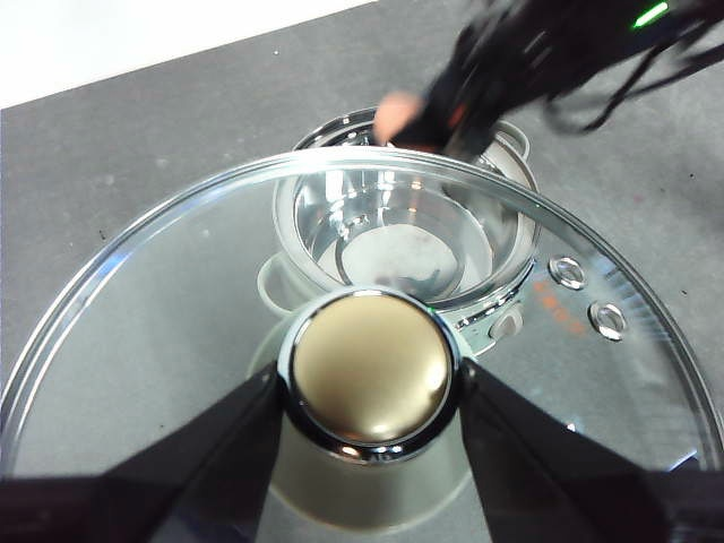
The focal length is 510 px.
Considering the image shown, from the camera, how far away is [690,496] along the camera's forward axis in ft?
0.176

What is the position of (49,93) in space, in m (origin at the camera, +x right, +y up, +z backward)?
(-0.445, 0.249, -0.715)

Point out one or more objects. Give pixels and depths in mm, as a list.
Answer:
- knob [370,367]: 117 mm

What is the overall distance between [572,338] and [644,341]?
0.348 meters

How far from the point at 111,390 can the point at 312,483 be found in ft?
1.427

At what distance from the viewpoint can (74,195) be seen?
625 millimetres

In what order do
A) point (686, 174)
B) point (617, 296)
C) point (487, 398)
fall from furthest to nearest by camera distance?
point (686, 174) > point (617, 296) > point (487, 398)

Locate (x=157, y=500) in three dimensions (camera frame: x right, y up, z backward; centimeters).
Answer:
(-2.8, -3.0, -6.8)

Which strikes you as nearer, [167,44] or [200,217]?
[200,217]

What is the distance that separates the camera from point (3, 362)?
1.656 ft

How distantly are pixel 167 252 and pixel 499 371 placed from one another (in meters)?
0.378

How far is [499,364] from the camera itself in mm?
512

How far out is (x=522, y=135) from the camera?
1.700ft

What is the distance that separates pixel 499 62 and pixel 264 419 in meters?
0.283

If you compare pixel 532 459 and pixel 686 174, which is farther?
pixel 686 174

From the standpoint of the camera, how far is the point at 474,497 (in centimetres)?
44.8

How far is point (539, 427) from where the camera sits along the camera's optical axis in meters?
0.093

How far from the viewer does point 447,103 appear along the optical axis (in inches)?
13.84
